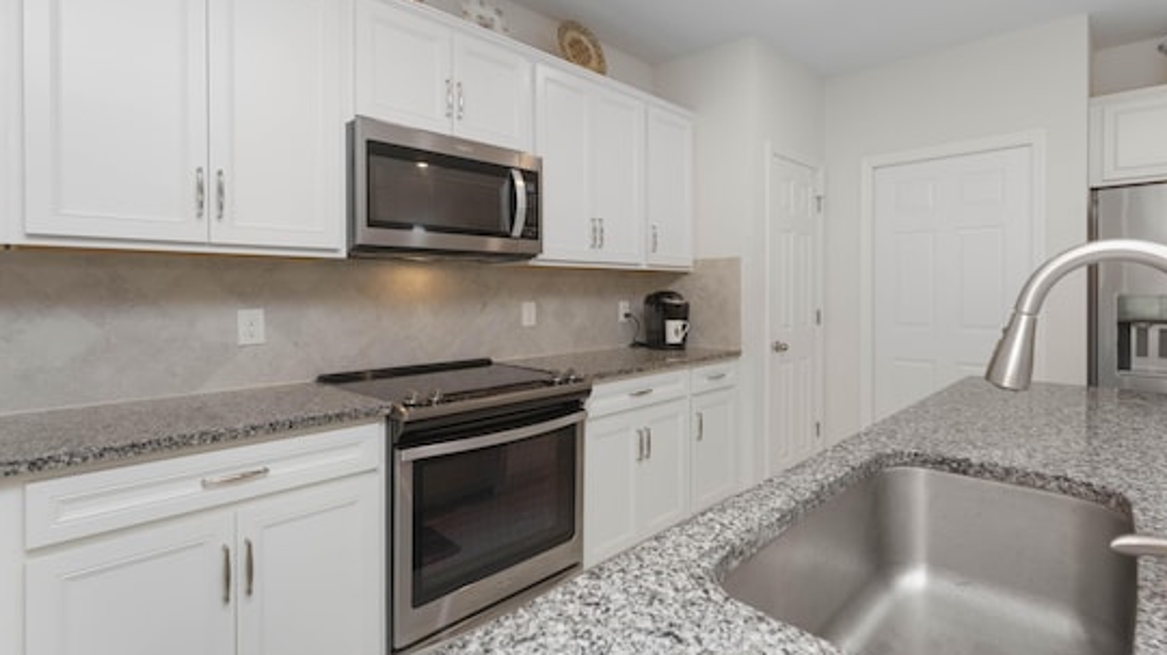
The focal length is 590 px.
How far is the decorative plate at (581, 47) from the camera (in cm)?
304.7
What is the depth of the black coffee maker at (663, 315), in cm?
334.6
